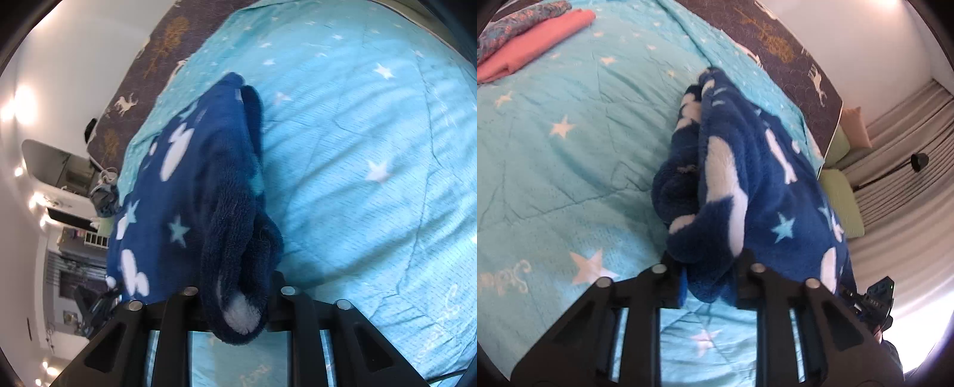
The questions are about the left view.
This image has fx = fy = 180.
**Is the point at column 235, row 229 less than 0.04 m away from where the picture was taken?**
No

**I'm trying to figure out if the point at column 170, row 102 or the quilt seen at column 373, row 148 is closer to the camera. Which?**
quilt seen at column 373, row 148

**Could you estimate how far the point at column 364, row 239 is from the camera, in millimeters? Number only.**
91

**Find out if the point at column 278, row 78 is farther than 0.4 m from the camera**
No

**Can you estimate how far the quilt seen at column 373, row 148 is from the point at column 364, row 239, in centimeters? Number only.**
6.4

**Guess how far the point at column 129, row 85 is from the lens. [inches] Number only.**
33.1

